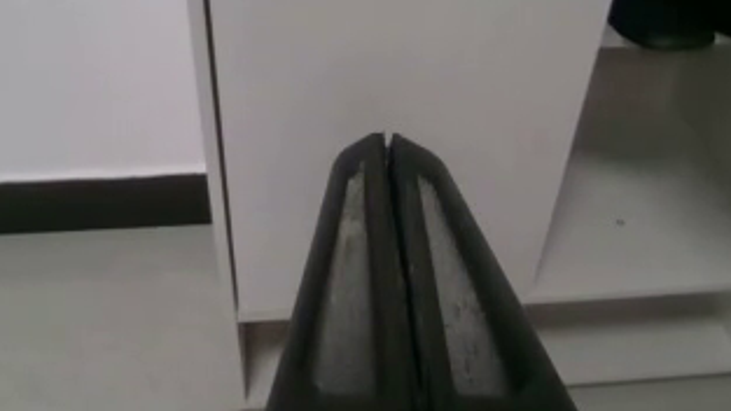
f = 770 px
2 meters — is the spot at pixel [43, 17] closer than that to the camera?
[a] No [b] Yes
[b]
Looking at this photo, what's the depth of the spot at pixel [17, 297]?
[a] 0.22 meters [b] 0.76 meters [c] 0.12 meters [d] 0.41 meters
[b]
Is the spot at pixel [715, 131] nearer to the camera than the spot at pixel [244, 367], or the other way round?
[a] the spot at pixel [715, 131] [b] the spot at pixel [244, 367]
[b]
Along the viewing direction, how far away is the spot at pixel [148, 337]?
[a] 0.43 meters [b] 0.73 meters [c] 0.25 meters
[b]
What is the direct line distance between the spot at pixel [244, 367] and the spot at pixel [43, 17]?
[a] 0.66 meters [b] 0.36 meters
[b]
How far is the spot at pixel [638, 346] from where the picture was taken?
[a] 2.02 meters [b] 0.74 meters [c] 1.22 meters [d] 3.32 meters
[b]
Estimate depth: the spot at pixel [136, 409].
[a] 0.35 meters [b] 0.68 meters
[b]
